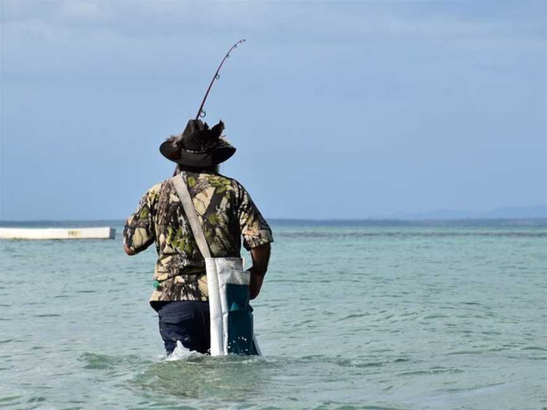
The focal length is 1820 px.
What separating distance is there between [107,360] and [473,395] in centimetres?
428

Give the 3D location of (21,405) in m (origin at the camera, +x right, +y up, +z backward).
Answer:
(-1.64, -1.31, -11.87)

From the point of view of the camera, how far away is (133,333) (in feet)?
67.7

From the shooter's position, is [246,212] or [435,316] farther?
[435,316]

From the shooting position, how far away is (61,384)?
13.4 meters

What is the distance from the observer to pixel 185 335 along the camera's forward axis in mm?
12038

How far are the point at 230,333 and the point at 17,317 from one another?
12359 mm

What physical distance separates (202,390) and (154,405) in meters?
0.73

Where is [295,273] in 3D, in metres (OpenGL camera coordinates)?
(0.54, -1.71, -45.22)

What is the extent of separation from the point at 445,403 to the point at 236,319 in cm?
149

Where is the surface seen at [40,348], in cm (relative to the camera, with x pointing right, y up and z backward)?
(-232, -143, -1808)

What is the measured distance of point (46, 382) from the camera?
1372 centimetres

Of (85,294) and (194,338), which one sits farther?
(85,294)

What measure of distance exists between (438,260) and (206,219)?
48102mm

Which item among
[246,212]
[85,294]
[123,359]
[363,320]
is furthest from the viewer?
[85,294]

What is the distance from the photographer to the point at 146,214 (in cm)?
1191

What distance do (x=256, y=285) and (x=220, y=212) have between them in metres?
0.70

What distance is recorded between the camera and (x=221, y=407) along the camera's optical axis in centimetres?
1115

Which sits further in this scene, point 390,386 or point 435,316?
point 435,316

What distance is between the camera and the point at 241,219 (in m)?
11.9

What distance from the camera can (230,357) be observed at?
1218 centimetres

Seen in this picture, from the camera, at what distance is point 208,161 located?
12.0m

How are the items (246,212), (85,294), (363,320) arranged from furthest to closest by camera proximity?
(85,294), (363,320), (246,212)
